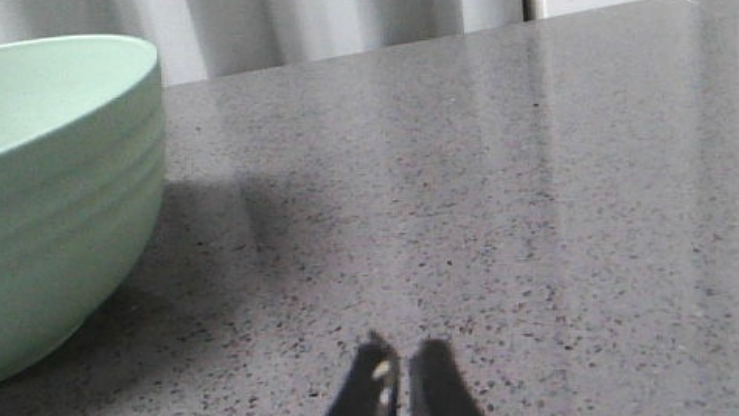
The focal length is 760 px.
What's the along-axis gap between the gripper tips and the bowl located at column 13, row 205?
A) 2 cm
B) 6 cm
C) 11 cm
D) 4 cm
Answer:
C) 11 cm
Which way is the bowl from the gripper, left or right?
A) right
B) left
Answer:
B) left
